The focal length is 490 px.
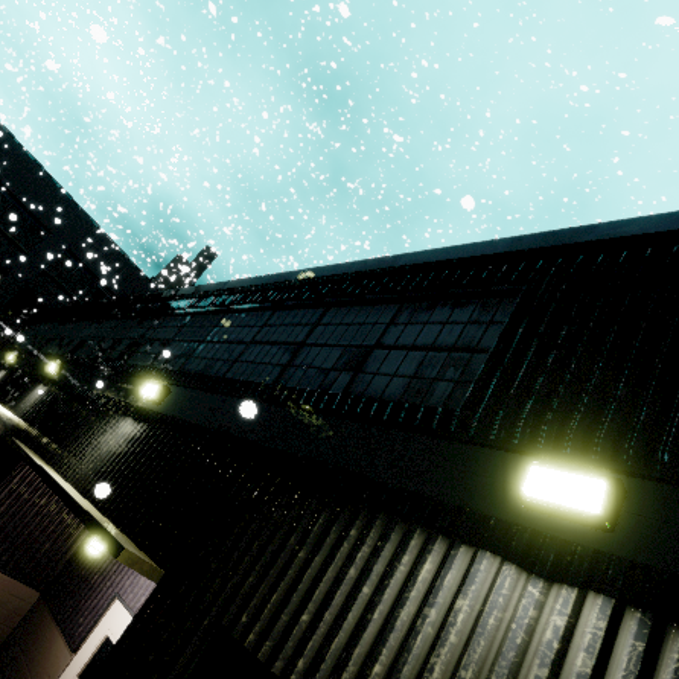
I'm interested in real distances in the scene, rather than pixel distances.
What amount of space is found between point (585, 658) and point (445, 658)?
692mm

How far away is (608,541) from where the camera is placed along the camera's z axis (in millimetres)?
2670

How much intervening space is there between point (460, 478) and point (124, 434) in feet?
17.5

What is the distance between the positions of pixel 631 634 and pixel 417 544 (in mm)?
1221

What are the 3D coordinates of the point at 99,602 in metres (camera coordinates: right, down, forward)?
(-4.05, 4.43, 7.55)

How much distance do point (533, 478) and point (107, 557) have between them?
8286 millimetres

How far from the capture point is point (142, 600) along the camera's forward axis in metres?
7.06

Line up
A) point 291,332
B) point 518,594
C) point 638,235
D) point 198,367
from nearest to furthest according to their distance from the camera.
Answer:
point 518,594 < point 638,235 < point 291,332 < point 198,367

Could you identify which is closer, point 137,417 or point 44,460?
point 137,417

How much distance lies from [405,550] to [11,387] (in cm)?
1414

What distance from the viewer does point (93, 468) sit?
6.61 m

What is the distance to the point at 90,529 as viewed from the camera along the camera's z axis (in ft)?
14.8

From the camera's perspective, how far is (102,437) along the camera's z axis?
283 inches

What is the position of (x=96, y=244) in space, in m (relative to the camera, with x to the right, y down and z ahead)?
(-14.77, -5.68, 28.67)

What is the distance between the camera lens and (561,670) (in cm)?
234

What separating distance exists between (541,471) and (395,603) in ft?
3.96

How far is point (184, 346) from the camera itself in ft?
27.6

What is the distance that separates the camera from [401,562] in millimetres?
3164

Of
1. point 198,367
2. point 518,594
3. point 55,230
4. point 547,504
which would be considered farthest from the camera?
point 55,230

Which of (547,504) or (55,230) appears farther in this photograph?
(55,230)

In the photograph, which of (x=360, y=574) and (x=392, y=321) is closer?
(x=360, y=574)

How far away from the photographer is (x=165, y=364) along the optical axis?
328 inches

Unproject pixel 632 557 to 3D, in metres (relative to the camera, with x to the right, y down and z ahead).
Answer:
(1.48, 1.12, 2.56)
